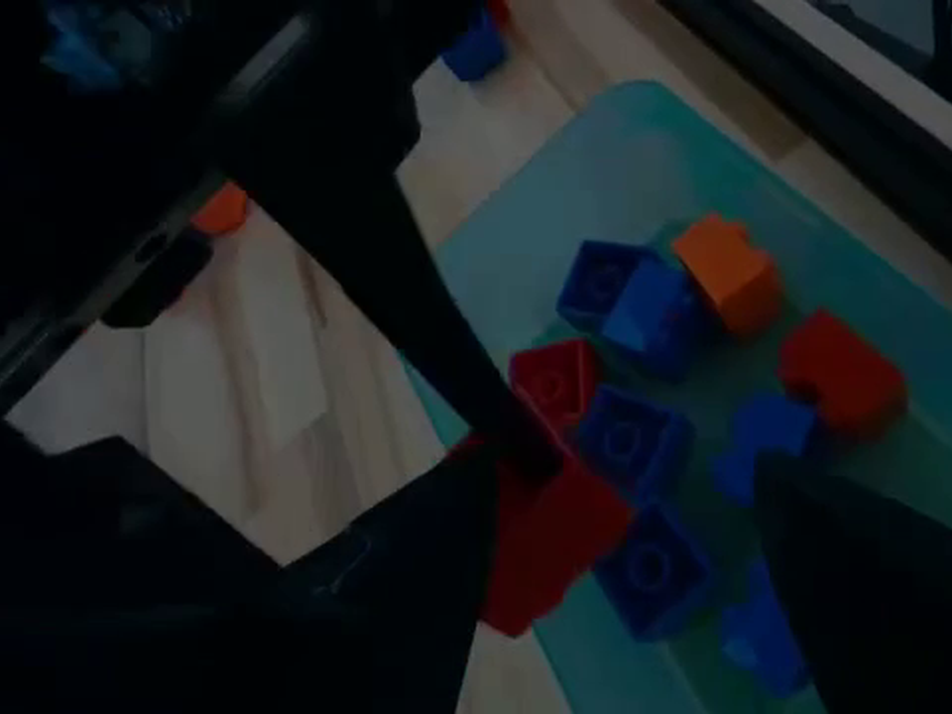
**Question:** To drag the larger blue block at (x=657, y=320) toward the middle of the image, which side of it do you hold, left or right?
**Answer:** Left.

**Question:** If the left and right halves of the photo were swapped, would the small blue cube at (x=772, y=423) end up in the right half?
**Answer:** No.

